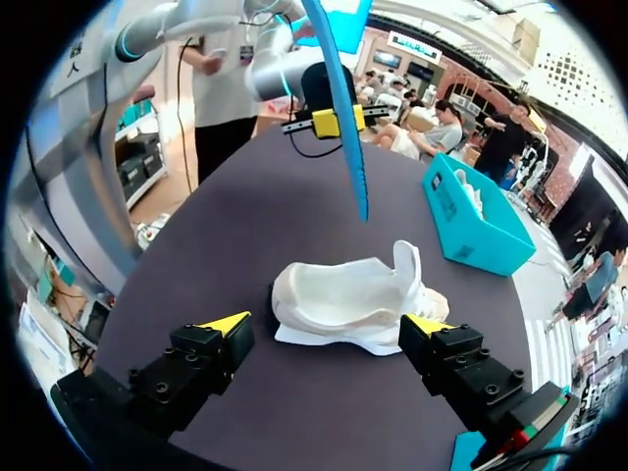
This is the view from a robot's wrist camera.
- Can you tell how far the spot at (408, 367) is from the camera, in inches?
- 10.6in
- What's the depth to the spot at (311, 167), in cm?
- 58.7cm
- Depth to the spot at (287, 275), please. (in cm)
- 21.3cm
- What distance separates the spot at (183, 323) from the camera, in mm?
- 243mm
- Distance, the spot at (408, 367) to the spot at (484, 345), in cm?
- 21.1cm
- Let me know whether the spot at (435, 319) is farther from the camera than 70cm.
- No
